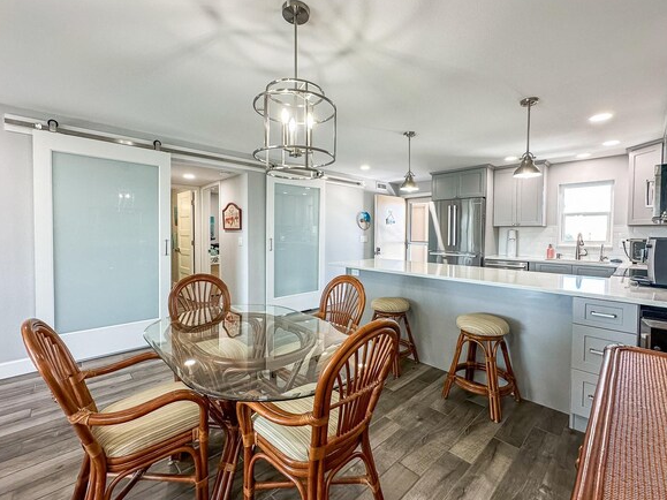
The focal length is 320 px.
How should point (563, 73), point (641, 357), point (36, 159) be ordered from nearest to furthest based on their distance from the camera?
point (641, 357)
point (563, 73)
point (36, 159)

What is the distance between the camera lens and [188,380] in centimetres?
139

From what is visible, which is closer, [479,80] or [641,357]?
[641,357]

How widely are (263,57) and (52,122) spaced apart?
2363 millimetres

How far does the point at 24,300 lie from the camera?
9.91ft

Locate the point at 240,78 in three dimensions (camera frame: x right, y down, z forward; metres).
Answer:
(-0.66, -1.22, 2.27)

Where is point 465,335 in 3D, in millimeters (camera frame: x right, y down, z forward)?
(968, 622, 2285)

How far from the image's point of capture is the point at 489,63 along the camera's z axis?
197cm

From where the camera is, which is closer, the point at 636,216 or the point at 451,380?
the point at 451,380

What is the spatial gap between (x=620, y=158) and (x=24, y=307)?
270 inches

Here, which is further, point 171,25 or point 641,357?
point 171,25

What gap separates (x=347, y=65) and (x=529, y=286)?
1.88m

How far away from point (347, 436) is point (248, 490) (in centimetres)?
48

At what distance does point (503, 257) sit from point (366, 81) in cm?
359

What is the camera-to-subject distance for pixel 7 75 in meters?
2.30

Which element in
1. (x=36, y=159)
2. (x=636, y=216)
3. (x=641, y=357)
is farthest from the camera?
(x=636, y=216)

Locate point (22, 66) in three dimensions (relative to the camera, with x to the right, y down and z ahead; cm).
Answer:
(-206, -122, 217)

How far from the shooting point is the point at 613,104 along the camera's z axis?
8.16 feet

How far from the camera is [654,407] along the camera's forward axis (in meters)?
0.78

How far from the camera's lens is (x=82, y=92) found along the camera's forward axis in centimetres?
257

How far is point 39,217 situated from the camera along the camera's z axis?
298 centimetres

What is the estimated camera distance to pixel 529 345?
233cm

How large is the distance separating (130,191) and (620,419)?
406cm
